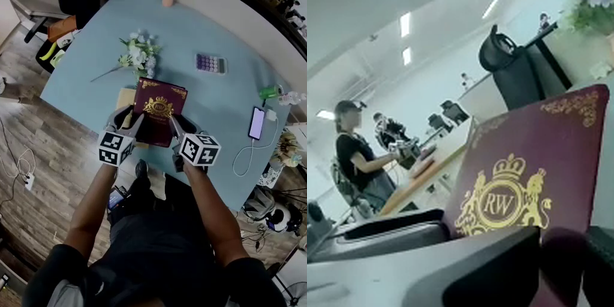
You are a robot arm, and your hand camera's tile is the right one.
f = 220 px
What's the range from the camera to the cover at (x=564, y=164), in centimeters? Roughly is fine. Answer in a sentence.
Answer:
From the lens, the cover at (x=564, y=164) is about 11 centimeters away.
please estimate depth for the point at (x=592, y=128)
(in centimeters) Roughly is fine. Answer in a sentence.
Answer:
The range from the camera to the point at (x=592, y=128) is 10 centimeters.
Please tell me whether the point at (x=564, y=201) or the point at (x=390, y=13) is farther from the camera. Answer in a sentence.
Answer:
Of the point at (x=564, y=201) and the point at (x=390, y=13), the more distant from the viewpoint is the point at (x=390, y=13).
